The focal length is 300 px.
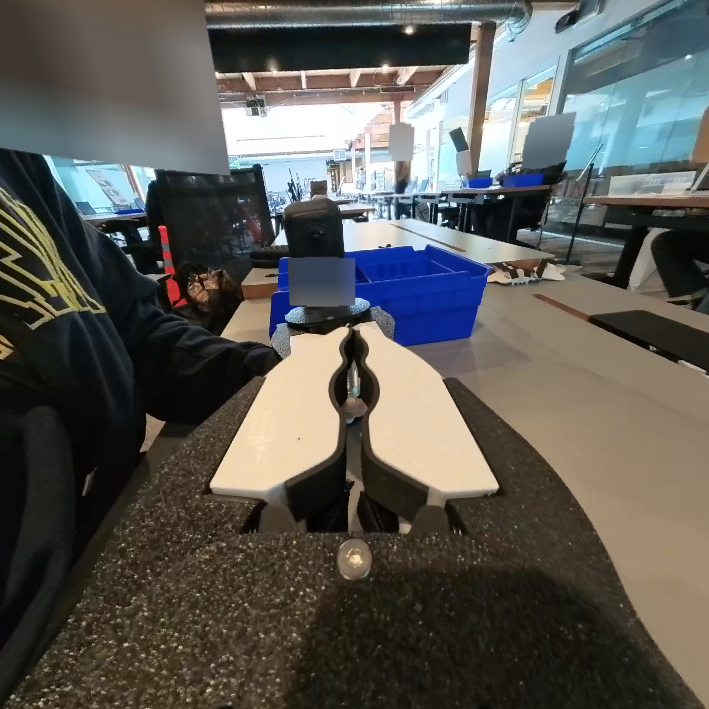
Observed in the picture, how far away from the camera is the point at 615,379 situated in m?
0.33

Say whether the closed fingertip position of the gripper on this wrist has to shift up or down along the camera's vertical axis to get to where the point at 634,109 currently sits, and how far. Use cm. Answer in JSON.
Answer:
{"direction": "up", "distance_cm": 298.7}

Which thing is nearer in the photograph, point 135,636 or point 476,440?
point 135,636

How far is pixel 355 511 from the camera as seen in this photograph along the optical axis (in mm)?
213

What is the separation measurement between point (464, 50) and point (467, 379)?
229.60 inches

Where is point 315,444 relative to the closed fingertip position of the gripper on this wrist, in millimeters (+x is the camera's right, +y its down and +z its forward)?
(-9, 32, -70)

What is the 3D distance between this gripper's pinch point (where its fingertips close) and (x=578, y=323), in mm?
468

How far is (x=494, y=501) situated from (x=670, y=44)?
577.3 cm

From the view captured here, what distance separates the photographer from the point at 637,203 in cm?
152.9

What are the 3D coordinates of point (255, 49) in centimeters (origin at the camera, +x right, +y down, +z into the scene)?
(-128.8, -395.9, 386.3)

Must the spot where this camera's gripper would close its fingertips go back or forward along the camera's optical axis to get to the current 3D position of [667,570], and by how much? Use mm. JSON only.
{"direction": "forward", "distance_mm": 28}

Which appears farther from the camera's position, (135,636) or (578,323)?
(578,323)

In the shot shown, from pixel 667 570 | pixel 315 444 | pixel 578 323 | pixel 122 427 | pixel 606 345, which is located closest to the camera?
pixel 315 444

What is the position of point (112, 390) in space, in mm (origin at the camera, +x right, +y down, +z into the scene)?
(-183, 27, 224)

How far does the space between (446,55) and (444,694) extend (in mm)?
6003

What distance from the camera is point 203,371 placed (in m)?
0.29

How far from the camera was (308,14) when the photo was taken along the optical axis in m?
3.41

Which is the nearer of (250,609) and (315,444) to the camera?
(250,609)

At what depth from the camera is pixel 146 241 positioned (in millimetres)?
3044

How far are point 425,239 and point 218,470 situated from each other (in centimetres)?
112.6

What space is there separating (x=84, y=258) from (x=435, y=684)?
1.236 feet

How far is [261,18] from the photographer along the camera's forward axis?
3.38 meters

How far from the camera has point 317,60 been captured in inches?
157.67

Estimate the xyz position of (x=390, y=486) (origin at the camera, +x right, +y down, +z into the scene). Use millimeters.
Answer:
(8, 30, 68)

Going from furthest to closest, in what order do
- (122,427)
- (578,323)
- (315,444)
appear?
(578,323), (122,427), (315,444)

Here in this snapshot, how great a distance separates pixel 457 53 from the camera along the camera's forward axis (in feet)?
13.56

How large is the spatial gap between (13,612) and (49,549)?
0.03 meters
